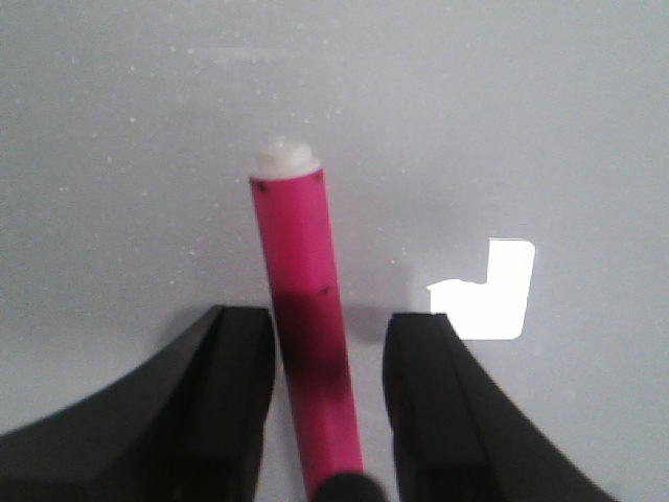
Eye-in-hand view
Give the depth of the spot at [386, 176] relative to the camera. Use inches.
About 4.7 in from the camera.
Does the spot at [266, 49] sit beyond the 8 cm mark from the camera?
yes
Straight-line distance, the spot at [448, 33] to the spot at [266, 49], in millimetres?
Around 40 mm.
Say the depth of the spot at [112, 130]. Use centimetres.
Looks like 11.2 cm.
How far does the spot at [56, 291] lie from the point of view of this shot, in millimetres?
That's 121 mm.
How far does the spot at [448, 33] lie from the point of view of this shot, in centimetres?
I'd say 11.4 cm.
